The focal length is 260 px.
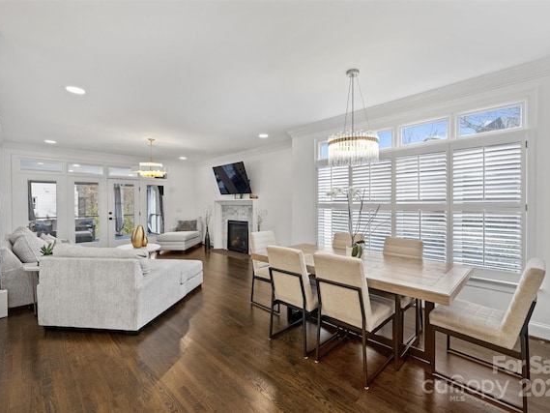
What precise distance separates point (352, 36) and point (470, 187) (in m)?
2.13

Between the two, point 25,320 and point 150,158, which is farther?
point 150,158

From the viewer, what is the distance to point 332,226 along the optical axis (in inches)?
169

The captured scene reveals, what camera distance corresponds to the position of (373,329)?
2.00 metres

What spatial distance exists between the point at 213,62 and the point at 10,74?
211cm

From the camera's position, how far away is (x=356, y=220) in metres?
3.97

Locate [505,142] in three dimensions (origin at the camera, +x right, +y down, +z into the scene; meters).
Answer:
(2.42, -0.67, 2.70)

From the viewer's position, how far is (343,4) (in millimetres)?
1755

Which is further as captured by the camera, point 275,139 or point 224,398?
point 275,139

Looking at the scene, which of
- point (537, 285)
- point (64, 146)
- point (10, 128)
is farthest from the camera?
point (64, 146)

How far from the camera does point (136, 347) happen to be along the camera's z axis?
8.26 feet

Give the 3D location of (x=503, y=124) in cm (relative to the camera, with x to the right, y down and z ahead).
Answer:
(246, -89, 278)

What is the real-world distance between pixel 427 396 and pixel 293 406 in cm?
95

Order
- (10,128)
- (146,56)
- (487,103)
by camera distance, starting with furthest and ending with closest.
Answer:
(10,128), (487,103), (146,56)

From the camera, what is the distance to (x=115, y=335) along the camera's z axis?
2.77 meters

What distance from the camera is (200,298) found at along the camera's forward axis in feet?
12.4

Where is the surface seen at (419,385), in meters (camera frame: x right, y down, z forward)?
(1.08, 1.34, 1.94)

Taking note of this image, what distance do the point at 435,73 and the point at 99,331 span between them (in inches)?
174

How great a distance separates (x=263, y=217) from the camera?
643cm

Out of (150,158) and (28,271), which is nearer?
(28,271)

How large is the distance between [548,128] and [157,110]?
4.54 m

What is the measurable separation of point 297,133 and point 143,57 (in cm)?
279

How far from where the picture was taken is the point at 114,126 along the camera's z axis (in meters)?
4.55
